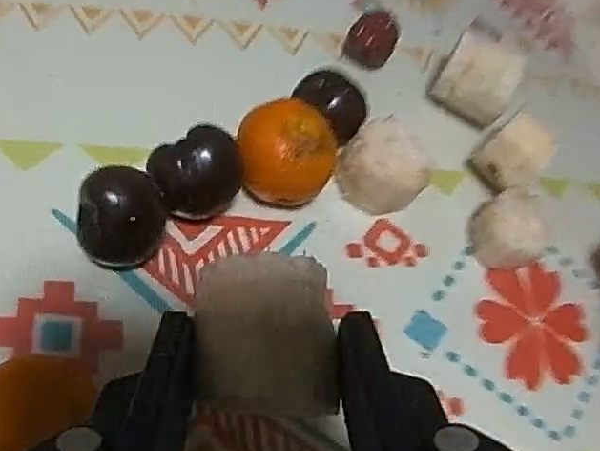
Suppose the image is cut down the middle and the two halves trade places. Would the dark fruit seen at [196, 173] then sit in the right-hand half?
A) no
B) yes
B) yes
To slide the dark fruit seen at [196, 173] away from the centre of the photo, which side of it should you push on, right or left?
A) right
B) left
A) right
